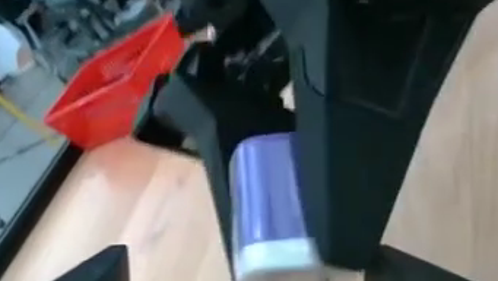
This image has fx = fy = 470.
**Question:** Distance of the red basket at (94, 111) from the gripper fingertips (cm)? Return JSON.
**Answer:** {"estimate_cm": 38.8}

